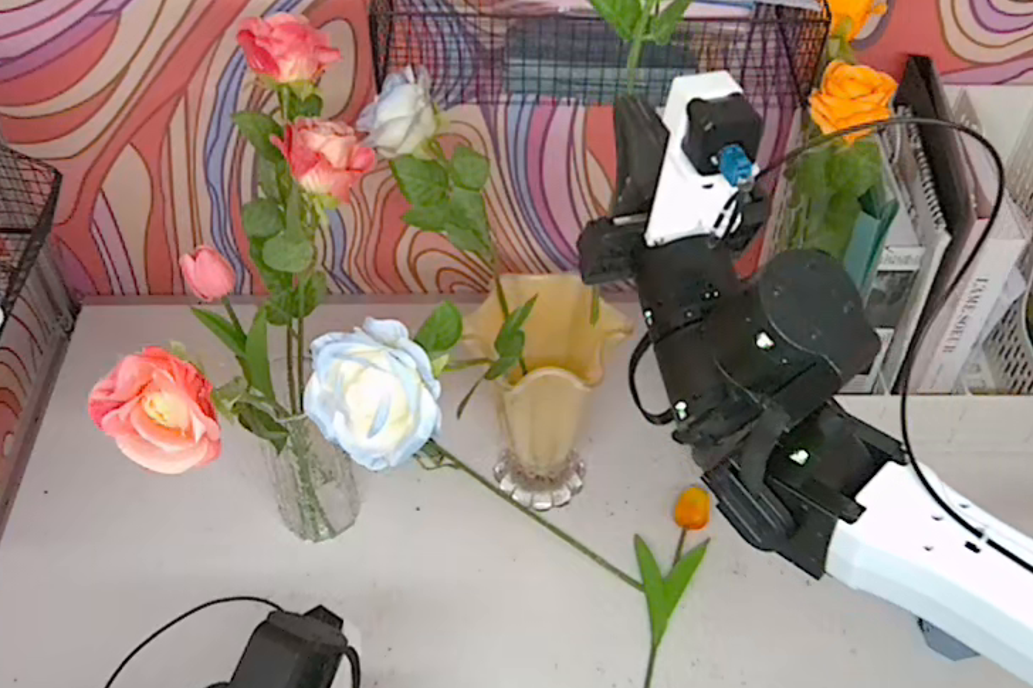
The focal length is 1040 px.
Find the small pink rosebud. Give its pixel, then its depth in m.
(212, 277), 0.821 m
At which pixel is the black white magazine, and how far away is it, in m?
(934, 139), 0.941 m
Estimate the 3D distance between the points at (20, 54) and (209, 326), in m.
0.398
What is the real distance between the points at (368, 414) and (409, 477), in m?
0.470
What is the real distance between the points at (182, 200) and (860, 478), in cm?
87.0
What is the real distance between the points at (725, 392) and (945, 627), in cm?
15.9
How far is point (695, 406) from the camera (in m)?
0.555
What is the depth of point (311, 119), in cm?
83.1
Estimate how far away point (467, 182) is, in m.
0.850
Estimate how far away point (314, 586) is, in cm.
100.2
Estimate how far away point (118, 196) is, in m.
1.154
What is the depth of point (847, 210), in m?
0.875
